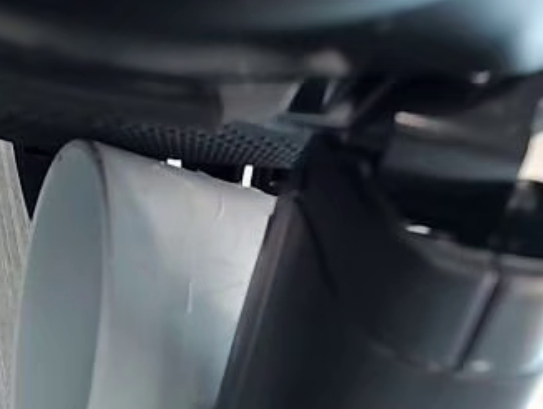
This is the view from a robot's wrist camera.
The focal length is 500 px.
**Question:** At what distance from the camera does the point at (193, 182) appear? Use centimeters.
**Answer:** 12.2

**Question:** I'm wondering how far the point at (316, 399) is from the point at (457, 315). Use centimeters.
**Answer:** 2.2

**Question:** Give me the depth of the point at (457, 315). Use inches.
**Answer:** 2.5

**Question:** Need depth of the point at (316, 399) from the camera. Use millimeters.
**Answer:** 70

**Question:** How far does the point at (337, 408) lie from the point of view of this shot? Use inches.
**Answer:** 2.7

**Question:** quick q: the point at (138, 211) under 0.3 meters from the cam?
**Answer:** yes

